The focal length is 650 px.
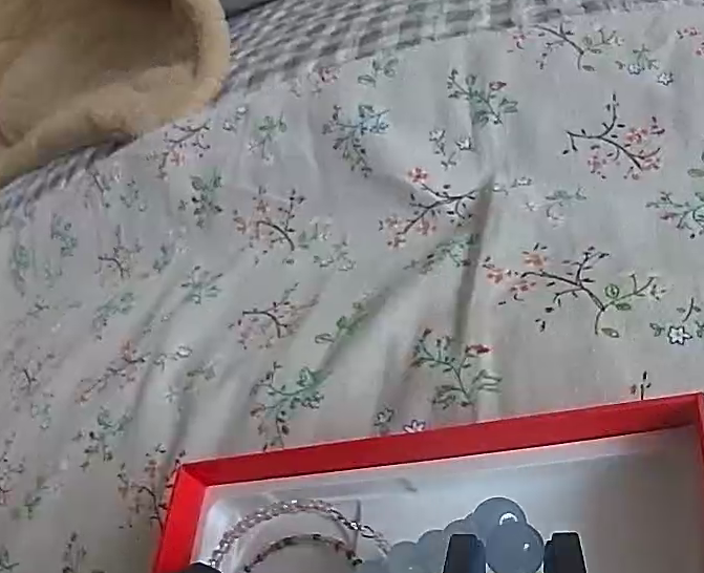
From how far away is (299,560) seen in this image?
199 millimetres

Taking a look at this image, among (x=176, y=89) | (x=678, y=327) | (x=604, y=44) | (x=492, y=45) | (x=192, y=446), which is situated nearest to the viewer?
(x=678, y=327)

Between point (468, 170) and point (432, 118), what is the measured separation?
0.141ft

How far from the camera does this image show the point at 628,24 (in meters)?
0.344

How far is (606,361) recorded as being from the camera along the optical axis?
8.87 inches

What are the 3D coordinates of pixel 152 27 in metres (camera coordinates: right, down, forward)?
(-0.227, -0.280, 0.639)

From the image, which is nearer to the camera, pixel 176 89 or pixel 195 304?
pixel 195 304

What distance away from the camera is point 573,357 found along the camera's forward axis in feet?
0.767

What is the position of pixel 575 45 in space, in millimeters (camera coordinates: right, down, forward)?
(125, -149, 354)

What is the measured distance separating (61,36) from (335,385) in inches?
28.93

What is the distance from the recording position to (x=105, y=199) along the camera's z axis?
0.520 m

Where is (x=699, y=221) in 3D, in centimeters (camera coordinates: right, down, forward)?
(15.7, -3.4, 26.7)

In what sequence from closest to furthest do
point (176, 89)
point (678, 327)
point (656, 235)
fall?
point (678, 327) → point (656, 235) → point (176, 89)

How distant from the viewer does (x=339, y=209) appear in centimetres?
40.5

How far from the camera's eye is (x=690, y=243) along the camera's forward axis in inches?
10.10

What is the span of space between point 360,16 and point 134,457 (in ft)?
1.253

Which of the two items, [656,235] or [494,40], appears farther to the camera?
[494,40]

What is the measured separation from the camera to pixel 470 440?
0.579ft

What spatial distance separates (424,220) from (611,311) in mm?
148

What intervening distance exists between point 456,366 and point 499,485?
85 millimetres

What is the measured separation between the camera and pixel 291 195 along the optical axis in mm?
428

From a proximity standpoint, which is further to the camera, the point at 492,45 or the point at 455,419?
the point at 492,45

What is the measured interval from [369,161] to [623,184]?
0.153 meters
